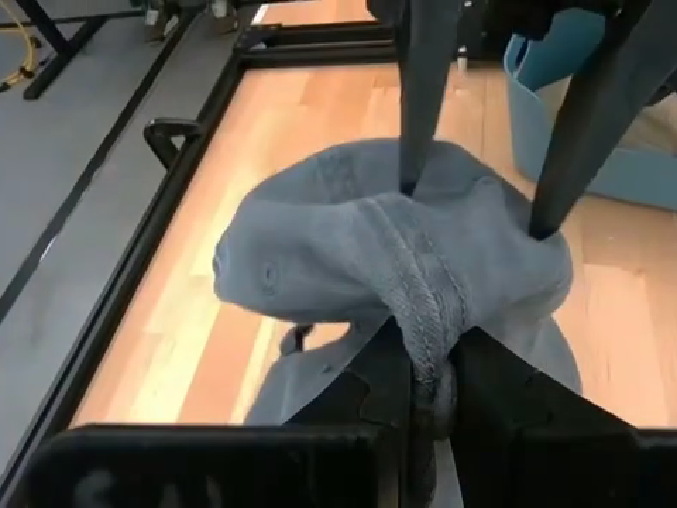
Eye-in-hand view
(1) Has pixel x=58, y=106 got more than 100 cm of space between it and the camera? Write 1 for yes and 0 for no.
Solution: 1
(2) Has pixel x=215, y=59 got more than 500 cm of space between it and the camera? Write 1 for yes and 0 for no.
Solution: 0
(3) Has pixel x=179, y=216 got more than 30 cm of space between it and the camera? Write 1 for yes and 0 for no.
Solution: 1
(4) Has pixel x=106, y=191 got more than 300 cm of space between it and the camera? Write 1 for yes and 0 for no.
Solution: 0
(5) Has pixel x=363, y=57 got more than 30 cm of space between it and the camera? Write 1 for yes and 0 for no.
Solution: 1
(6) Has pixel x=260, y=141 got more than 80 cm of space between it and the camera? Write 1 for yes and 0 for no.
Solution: 0
